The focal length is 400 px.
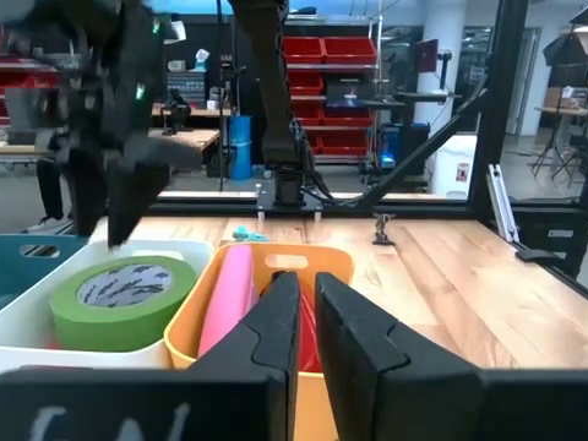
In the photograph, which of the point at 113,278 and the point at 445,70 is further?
the point at 445,70

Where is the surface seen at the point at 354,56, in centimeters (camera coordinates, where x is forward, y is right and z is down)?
(403.5, 60.3, -164.6)

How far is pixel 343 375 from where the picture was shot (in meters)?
0.079

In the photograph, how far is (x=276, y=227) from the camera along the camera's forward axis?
71.8 cm

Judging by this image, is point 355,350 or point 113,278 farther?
point 113,278

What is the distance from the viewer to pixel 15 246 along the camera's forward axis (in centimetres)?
43.9

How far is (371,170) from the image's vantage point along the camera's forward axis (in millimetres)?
3707

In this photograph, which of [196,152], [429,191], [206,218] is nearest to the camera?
[196,152]

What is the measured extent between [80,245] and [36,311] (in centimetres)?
12.8

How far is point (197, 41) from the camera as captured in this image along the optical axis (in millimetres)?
4179

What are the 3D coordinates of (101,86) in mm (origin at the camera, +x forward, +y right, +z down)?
(305, -153, -106)

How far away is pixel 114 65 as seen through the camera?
31.0 centimetres

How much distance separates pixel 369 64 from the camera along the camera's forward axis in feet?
13.248

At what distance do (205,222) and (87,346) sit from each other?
0.451 m

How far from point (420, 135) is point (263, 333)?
379.3 centimetres

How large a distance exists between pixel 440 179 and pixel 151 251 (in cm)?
324.4

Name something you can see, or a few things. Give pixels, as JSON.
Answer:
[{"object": "orange bin", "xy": [282, 265]}]

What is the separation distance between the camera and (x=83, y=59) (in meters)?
0.298
